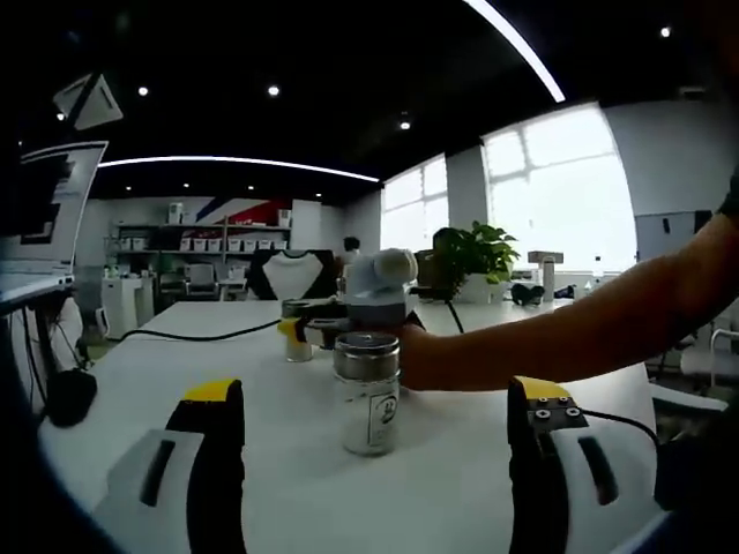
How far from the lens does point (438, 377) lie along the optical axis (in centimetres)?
20.6

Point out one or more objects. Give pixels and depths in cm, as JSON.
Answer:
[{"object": "white table", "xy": [462, 462], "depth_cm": 12.7}, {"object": "labelled bottle", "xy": [368, 392], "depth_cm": 13.6}]

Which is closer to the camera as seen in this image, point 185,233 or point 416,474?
point 416,474

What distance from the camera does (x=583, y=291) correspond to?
2.128 feet

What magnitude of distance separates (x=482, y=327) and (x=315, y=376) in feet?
1.417

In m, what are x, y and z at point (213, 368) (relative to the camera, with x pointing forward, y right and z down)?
(0.255, -0.223, 0.126)

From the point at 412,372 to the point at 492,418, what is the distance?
9.2 cm

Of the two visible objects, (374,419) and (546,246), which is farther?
(546,246)

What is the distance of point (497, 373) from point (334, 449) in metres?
0.144

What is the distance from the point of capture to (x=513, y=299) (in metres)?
0.927

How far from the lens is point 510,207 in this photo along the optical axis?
2391mm

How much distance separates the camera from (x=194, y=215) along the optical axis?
3.944 m

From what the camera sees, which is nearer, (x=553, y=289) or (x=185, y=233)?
(x=553, y=289)

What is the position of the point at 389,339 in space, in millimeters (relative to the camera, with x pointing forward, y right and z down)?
(156, 8, 42)

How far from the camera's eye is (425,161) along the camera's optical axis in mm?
3502

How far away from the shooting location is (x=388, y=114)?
8.898ft

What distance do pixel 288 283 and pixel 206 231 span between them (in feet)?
14.127

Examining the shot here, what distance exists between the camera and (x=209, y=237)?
4.055 m
